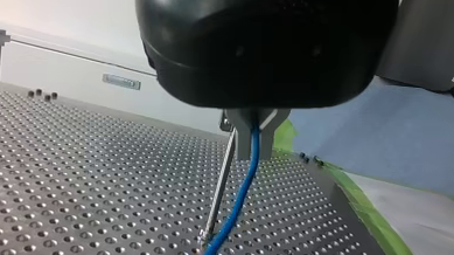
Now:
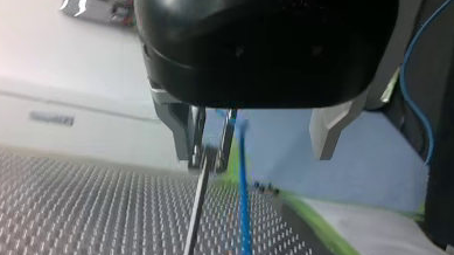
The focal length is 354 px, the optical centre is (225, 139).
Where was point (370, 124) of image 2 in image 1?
[435, 104]
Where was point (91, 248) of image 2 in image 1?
[141, 191]
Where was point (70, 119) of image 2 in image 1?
[138, 84]
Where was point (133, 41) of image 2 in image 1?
hidden
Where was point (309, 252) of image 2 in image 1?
[339, 218]
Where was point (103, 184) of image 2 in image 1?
[158, 142]
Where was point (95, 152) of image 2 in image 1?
[156, 115]
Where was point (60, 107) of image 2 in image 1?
[128, 72]
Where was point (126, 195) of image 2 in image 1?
[176, 153]
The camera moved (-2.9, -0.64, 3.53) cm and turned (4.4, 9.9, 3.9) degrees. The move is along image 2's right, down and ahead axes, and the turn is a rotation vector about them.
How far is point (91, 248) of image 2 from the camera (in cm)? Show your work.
Same point in image 1: (141, 191)
Lens distortion: small
With the camera's turn undone = (141, 191) rotated by (-4.4, -9.9, -3.9) degrees = (76, 231)
Shift in y = 231 − 248 = -17 px
Pixels from centre = 231 − 139 = 92 px
Depth = (focal length × move down − pixels from centre × move ahead) / shift = (354 × (-0.64) − 92 × 3.53) / (-17) = (-226.56 − 324.76) / (-17) = -551.32 / (-17) = 32.4 cm
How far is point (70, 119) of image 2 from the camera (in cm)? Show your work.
Same point in image 1: (138, 84)
Lens distortion: small
With the camera's turn undone = (138, 84) rotated by (-4.4, -9.9, -3.9) degrees = (68, 118)
Shift in x = 68 − 70 = -2 px, too small to triangulate
Depth ≈ 103.1 cm
